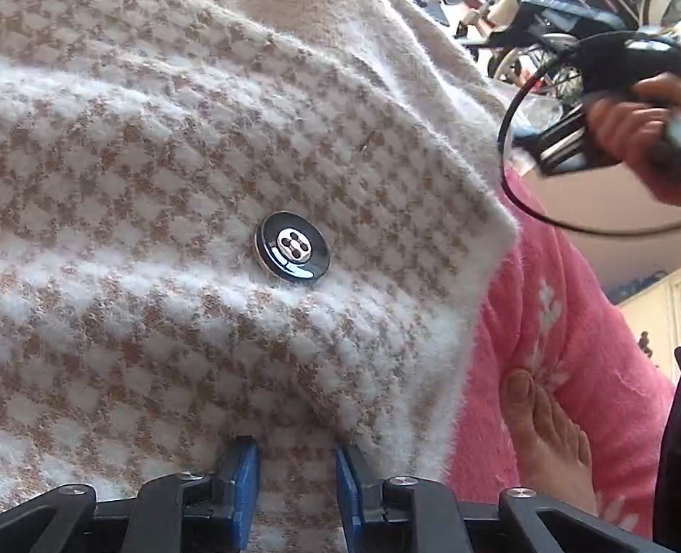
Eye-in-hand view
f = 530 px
What depth would a depth sensor at the camera report for point (208, 112)? A rough figure will do. Spell it out. Answer: One hundred fifty-nine millimetres.
Given point (296, 401) and the beige-and-white houndstooth cardigan at (23, 261), return the one farther from the camera. Not visible? Then just say "null". Answer: Point (296, 401).
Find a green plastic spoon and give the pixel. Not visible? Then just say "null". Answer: null
